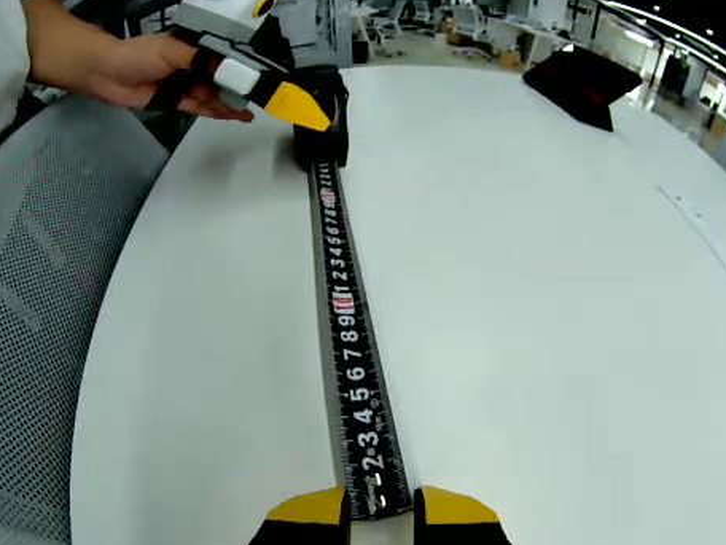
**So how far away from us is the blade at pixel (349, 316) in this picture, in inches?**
roughly 6.4 in

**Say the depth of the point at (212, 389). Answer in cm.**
roughly 14.9 cm

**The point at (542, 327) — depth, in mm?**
roughly 161 mm

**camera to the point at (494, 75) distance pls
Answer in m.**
roughly 0.489 m

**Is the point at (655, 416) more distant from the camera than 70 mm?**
yes

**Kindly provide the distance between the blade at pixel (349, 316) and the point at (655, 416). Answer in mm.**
roughly 178 mm

